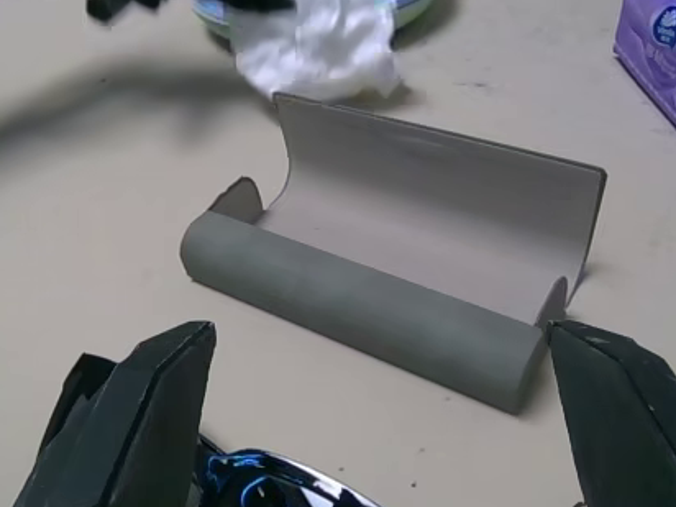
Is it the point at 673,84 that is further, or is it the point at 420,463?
the point at 673,84

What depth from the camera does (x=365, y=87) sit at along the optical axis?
37.7 centimetres

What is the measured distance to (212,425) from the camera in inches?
8.91

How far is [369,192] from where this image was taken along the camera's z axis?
1.018 ft

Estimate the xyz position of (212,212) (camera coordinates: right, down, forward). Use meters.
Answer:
(-0.055, -0.018, 0.281)

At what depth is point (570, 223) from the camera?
263 mm

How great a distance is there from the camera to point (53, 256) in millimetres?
303

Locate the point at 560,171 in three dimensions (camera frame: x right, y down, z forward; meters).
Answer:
(0.084, -0.031, 0.248)

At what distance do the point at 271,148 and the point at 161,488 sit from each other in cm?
28.7

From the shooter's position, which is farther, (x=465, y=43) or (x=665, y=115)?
(x=465, y=43)

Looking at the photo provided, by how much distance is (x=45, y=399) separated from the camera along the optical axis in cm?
23.9

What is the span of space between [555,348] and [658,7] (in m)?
0.307

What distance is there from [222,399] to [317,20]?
22.6cm

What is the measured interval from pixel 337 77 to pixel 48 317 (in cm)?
20.0

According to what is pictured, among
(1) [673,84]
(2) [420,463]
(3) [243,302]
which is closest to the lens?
(2) [420,463]

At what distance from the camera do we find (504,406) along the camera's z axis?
22.3 cm

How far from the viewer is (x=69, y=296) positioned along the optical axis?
282 mm
